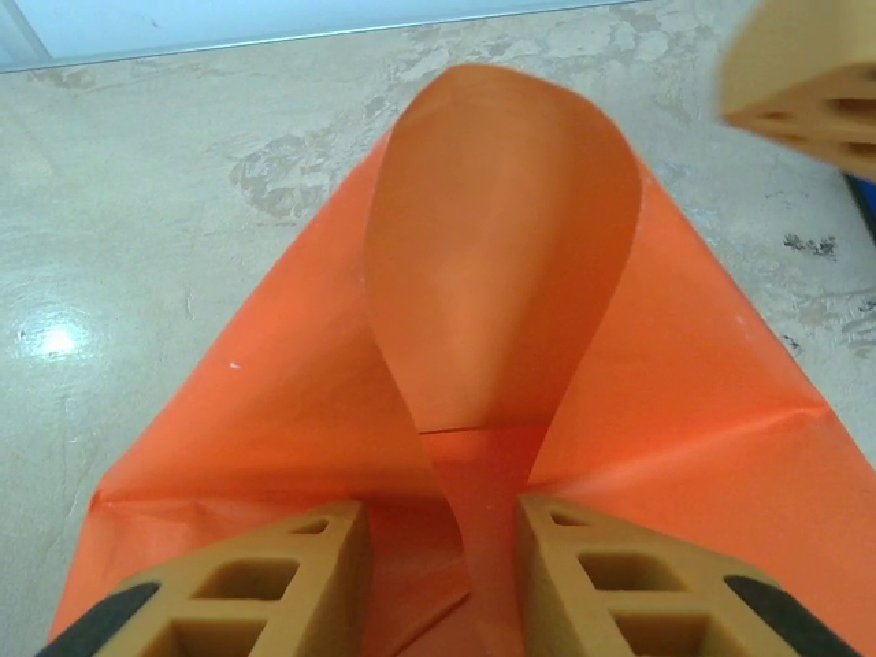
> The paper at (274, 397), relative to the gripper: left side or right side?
left
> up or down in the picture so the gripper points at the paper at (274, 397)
up
